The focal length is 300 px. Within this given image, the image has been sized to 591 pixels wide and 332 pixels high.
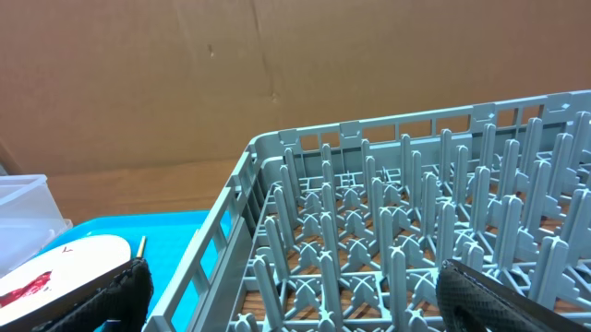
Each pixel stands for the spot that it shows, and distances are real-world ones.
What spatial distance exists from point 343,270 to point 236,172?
16.6 cm

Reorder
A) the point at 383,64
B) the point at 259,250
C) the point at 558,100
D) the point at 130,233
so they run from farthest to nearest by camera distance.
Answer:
the point at 383,64, the point at 130,233, the point at 558,100, the point at 259,250

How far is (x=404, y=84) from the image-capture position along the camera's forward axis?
0.536m

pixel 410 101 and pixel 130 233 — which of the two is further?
pixel 410 101

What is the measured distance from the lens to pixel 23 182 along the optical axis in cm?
48.6

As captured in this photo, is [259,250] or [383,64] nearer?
[259,250]

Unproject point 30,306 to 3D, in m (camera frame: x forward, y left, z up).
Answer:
(0.327, 0.289, -0.157)

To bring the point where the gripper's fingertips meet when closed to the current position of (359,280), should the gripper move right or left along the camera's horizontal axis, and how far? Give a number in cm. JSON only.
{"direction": "right", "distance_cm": 6.1}

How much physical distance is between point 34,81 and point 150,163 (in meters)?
0.313

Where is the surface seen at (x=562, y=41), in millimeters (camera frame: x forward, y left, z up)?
(469, -426, 194)

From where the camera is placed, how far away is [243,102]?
608 millimetres

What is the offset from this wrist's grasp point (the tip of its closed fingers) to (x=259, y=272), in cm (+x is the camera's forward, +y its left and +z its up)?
(14.1, 2.7, -5.0)

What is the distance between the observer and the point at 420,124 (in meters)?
0.462

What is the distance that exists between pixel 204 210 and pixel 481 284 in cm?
42.6

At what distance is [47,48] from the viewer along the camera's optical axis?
24.93 inches

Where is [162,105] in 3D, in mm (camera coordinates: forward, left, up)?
(643, 280, 127)

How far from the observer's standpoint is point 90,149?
73.8 cm

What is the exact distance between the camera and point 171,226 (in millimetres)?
464

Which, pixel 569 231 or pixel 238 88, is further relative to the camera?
pixel 238 88

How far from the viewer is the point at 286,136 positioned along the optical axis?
47.1cm

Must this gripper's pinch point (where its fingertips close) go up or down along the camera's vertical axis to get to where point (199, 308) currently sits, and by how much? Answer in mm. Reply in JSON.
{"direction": "down", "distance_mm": 80}

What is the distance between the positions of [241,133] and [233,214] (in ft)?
1.099

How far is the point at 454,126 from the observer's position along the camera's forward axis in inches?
17.46

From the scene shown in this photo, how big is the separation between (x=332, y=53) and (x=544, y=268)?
0.436 meters

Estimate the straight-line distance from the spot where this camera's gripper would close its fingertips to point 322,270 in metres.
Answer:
0.142

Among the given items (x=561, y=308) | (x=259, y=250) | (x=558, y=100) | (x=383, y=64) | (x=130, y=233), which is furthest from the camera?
(x=383, y=64)

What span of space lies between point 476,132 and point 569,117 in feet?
0.341
